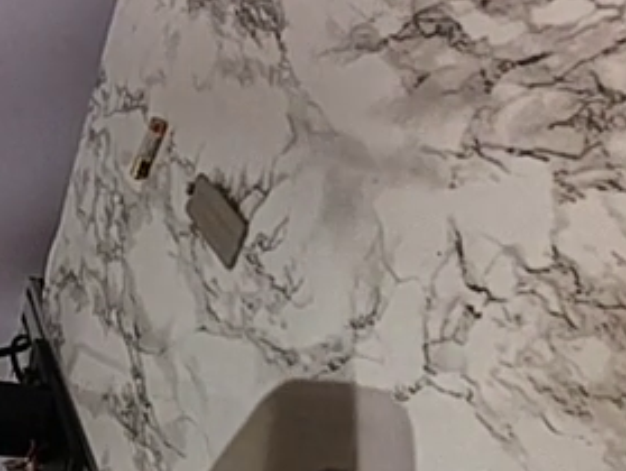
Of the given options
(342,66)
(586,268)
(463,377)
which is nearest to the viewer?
(586,268)

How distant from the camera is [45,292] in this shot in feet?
2.298

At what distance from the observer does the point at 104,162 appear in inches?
23.34

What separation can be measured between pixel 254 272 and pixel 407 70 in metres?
0.121

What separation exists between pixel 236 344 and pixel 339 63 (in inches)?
5.17

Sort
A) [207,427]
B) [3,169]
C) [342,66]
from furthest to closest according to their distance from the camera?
[3,169] → [207,427] → [342,66]

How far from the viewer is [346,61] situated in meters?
0.304

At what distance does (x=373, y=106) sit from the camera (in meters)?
0.281

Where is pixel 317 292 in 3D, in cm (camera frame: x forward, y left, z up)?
(29.3, -0.2, -2.2)

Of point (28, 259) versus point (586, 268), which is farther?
point (28, 259)

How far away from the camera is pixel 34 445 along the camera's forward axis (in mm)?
571

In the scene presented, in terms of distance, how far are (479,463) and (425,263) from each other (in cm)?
6.6

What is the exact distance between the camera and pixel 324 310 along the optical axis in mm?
286

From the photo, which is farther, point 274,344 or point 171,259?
point 171,259

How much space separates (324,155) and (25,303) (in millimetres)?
552

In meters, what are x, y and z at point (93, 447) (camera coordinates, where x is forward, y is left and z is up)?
(0.504, 0.150, -0.146)

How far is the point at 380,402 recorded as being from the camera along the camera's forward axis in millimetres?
73

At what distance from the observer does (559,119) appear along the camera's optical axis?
0.665ft

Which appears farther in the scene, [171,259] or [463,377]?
[171,259]

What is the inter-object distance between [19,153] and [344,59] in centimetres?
50.1

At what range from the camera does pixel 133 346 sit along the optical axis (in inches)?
18.27

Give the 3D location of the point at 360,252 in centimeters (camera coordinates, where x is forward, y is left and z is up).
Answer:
(27.3, -1.7, -0.6)

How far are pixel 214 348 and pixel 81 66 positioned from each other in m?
0.445
